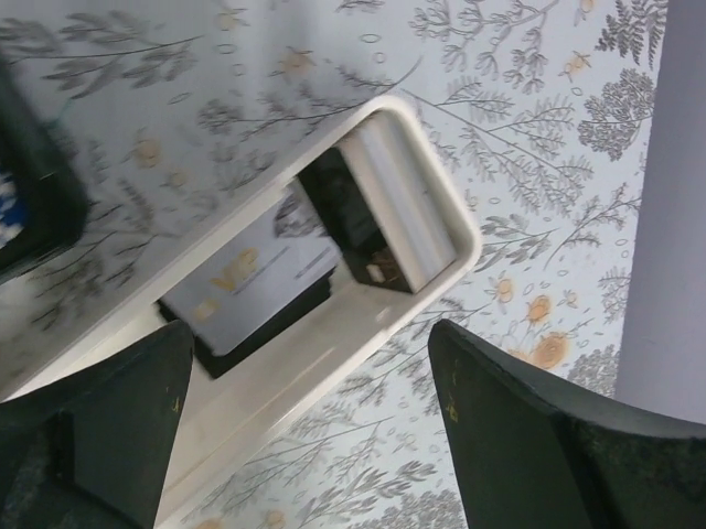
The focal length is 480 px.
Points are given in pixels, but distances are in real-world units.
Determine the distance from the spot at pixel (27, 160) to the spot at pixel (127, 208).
6.8 cm

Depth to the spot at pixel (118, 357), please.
10.4 cm

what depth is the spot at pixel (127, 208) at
23.2 cm

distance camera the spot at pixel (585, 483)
6.7 cm

